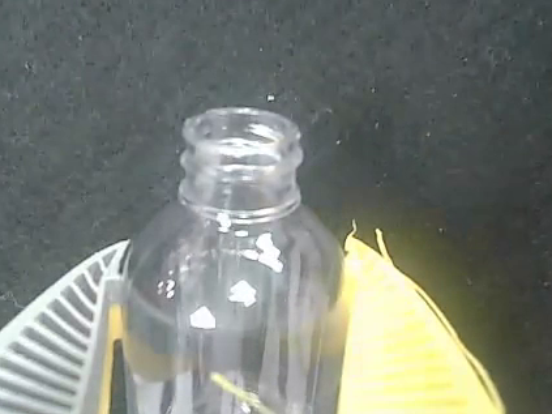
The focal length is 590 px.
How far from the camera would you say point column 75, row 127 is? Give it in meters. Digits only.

0.165

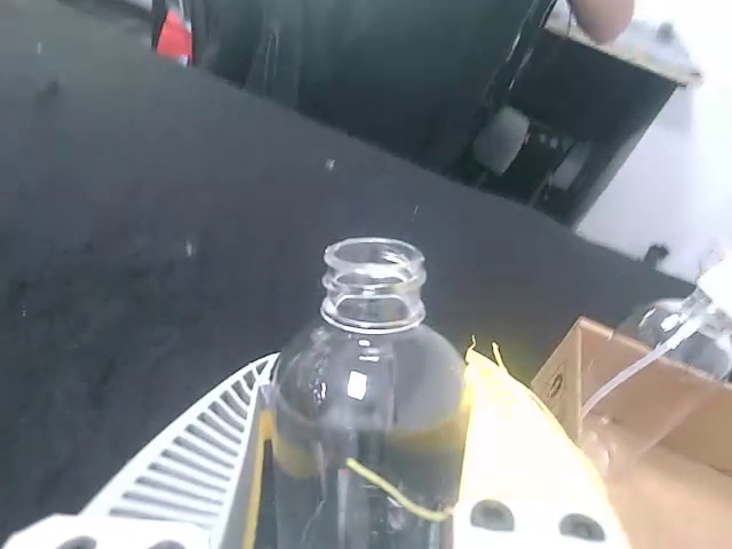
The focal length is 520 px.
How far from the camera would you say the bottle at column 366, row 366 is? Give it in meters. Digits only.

0.102

